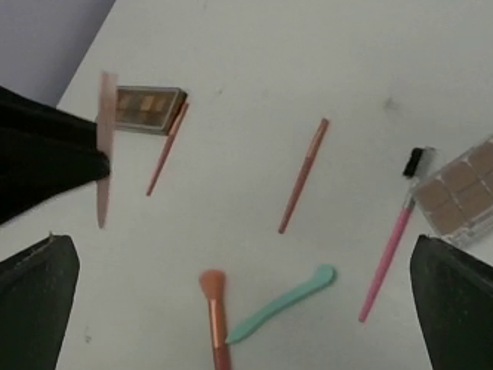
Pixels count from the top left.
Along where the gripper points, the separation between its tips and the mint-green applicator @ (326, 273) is 14.1 centimeters.
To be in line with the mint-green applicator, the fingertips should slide 6.2 centimeters to the right.
